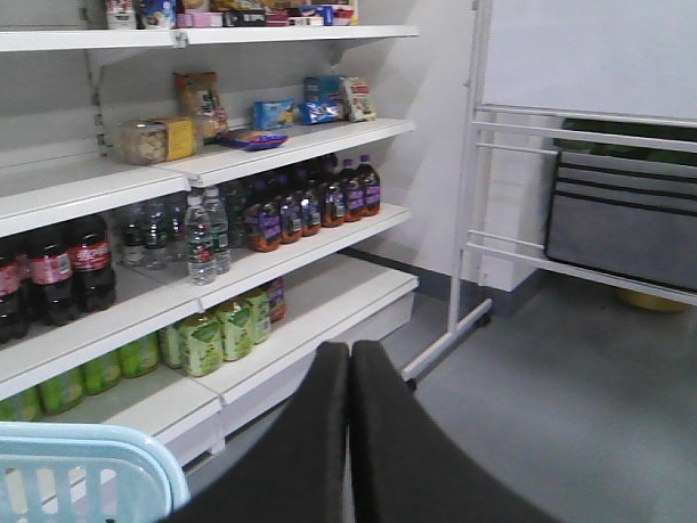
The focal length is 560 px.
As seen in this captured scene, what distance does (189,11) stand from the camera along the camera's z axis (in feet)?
4.059

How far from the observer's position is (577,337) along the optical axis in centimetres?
196.0

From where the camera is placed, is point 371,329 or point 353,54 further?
point 353,54

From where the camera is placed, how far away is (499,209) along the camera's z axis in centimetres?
195.6

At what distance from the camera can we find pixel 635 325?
6.736ft

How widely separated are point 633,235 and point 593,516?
0.652 meters

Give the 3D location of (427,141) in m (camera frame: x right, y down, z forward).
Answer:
(0.285, -0.436, 2.045)

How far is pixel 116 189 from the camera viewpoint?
3.645 ft

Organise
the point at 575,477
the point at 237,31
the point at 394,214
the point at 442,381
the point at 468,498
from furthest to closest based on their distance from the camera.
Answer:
the point at 394,214 → the point at 442,381 → the point at 575,477 → the point at 237,31 → the point at 468,498

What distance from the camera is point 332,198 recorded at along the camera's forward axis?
172.6cm

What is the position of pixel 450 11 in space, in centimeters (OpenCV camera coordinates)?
(33.3, -82.2, 183.9)

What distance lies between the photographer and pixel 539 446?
4.801 ft

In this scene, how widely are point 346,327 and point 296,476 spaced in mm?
1676

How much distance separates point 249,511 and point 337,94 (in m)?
1.924

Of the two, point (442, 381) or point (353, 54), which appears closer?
point (442, 381)

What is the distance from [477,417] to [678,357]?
0.791 meters

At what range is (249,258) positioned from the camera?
1.549 m

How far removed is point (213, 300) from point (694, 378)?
145.5cm

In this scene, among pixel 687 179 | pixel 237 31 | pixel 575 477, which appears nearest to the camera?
pixel 237 31

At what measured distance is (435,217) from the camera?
2129 mm

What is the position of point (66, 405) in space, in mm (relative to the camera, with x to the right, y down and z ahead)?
(-650, 331, 1324)

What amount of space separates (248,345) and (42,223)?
0.685m
